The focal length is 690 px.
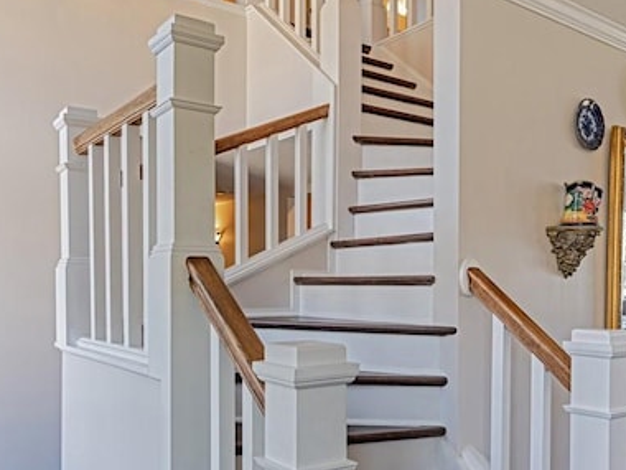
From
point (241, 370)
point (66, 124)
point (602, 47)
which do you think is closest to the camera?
point (241, 370)

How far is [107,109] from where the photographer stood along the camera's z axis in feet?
12.4

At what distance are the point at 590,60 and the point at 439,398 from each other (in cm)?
166

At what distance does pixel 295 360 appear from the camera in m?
1.30

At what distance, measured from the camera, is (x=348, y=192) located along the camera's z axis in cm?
343

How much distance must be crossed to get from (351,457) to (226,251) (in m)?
3.74

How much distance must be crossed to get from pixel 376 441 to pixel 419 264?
2.97 feet

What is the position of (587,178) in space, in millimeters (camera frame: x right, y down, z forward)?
(1187, -239, 3055)

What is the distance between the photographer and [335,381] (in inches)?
52.9

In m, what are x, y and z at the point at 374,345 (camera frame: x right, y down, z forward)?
(0.24, 0.42, 2.63)

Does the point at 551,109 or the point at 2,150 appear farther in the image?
the point at 2,150

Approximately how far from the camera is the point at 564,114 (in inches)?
116

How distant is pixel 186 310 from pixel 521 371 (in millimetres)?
1438

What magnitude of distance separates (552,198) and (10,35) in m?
2.70

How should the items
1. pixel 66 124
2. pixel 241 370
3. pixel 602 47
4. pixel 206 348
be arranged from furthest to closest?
pixel 602 47
pixel 66 124
pixel 206 348
pixel 241 370

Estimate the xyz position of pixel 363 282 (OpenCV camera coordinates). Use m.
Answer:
(0.21, 0.20, 2.89)

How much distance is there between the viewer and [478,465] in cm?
236

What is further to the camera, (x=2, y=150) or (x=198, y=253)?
(x=2, y=150)

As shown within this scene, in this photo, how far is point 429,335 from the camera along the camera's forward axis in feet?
8.15

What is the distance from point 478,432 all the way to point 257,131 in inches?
65.5

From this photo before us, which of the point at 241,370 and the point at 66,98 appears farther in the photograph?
the point at 66,98

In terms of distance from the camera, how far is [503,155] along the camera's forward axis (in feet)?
8.74

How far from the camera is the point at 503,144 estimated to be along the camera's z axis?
267 cm
